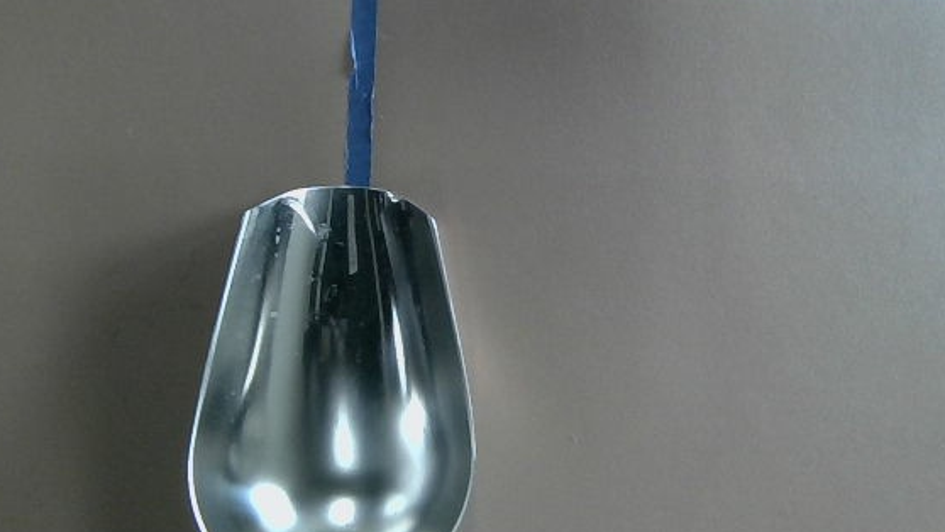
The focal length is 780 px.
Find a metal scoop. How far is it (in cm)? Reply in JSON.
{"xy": [334, 444], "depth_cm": 28.3}
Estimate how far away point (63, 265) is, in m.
0.306
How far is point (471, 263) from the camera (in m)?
0.309
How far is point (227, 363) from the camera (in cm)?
28.0
